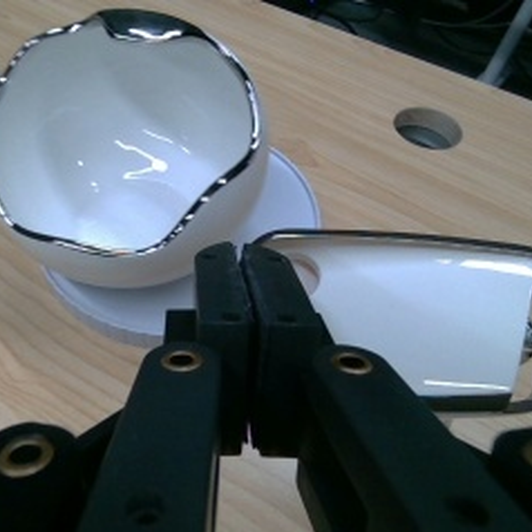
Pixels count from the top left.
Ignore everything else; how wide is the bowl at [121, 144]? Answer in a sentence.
The bowl at [121, 144] has a width of 135 millimeters.
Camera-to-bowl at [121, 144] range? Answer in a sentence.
From the viewpoint of this photo, the bowl at [121, 144] is 277 millimeters away.
